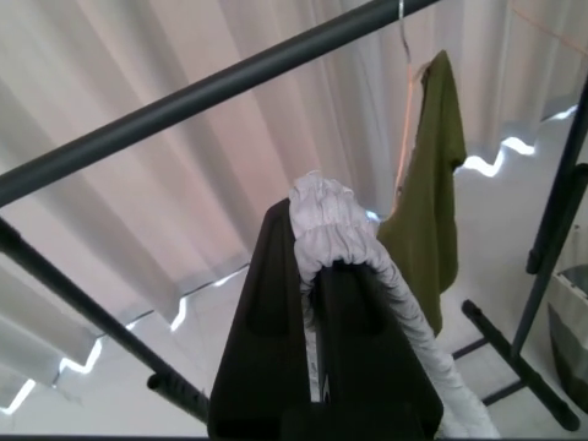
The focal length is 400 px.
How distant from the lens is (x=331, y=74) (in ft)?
3.894

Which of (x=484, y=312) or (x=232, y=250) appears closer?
(x=484, y=312)

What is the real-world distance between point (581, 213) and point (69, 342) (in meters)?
1.930

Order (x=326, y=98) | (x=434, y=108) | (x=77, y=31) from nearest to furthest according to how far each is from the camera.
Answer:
(x=434, y=108)
(x=77, y=31)
(x=326, y=98)

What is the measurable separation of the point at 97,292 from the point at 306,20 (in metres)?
1.163

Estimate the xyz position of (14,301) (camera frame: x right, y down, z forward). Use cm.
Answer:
(-93.8, 27.4, 125.1)

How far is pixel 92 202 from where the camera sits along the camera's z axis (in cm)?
117.5

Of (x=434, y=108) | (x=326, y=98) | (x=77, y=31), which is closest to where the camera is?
(x=434, y=108)

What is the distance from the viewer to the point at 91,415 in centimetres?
138.9

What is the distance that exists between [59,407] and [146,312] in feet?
1.536

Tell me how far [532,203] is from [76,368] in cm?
188.3

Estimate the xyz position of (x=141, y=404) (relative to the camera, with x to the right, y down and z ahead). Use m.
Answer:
(-0.547, 0.663, 1.374)

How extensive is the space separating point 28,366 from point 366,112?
154.4 centimetres

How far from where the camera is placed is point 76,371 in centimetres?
152.5

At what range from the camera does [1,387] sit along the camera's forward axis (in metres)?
1.445

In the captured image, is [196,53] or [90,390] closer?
[196,53]

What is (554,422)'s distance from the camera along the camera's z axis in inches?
42.17

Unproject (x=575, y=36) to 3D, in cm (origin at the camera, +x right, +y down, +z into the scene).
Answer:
(99.4, -65.5, 146.8)

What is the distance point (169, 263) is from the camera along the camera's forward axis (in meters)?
1.489

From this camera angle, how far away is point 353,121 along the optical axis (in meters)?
1.317

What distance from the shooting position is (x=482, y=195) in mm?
1610

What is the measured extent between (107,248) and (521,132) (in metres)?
1.651
